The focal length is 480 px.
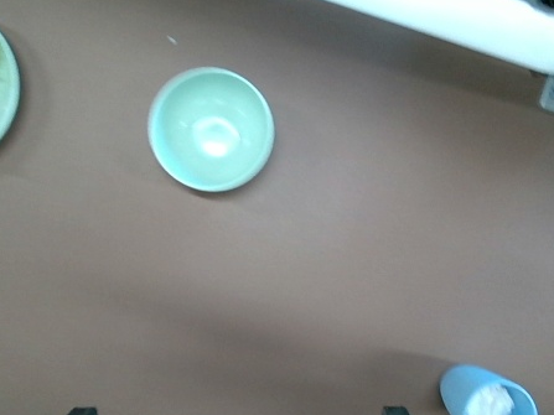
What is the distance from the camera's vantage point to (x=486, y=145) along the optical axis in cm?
59.9

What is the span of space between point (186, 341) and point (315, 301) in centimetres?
16.5

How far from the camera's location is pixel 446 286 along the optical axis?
591mm

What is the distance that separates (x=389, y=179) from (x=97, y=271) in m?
0.38

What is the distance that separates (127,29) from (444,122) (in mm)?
404

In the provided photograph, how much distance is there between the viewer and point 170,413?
1.885 feet

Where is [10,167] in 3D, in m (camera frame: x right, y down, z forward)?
(-0.324, -0.048, 0.581)

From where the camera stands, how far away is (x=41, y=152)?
0.58 metres

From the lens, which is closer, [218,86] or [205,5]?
[218,86]

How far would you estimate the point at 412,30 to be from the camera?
60.2 cm

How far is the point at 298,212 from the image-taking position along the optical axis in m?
0.59

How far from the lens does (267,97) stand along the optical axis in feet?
1.95

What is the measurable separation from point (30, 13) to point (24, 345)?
0.41 metres

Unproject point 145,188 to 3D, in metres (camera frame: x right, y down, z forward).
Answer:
(-0.160, -0.022, 0.585)

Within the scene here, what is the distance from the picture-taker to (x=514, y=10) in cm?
58.2

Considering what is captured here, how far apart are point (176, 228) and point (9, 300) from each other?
0.22 metres

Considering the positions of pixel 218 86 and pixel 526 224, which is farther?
pixel 526 224

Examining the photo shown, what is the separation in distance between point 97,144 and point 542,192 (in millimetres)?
551

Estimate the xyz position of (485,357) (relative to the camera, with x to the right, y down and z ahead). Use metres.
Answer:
(0.260, 0.187, 0.589)

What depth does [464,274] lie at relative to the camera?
0.59 metres
